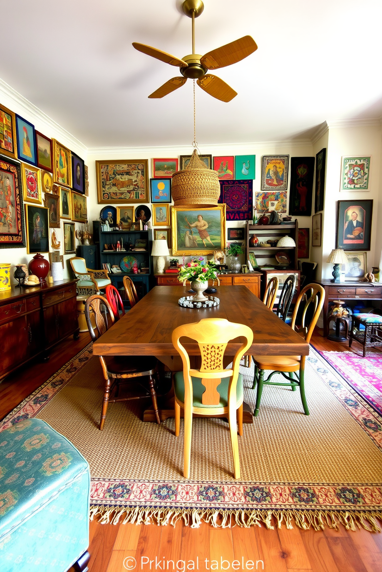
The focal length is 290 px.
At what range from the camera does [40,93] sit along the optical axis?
3.38 metres

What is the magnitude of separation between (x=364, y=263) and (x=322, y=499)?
3.97 metres

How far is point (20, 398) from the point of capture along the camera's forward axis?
2.60m

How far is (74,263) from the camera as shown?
4.58m

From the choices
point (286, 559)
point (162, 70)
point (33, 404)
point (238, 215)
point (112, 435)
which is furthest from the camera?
point (238, 215)

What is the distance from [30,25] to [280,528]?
12.7 feet

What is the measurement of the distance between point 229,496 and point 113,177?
538 centimetres

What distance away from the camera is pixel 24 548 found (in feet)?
3.24

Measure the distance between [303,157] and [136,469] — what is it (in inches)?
213

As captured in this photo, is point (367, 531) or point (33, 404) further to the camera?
point (33, 404)

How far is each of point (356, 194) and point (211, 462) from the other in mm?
4473

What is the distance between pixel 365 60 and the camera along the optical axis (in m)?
2.86

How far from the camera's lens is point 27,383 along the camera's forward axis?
9.48ft

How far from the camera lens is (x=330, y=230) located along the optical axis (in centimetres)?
462

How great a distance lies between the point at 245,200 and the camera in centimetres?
533

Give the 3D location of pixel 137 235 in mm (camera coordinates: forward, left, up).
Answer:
(5555, 1038, 978)

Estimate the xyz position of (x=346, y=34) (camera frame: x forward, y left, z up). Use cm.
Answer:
(248, -135, 219)

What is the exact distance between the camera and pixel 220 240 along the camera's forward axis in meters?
5.45

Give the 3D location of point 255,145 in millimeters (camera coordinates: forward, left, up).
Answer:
(5234, -1176, 2582)

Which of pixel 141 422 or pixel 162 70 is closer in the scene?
pixel 141 422

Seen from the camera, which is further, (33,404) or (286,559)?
(33,404)

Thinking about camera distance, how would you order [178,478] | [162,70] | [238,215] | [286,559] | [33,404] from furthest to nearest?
[238,215]
[162,70]
[33,404]
[178,478]
[286,559]

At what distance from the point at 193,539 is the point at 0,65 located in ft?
13.7
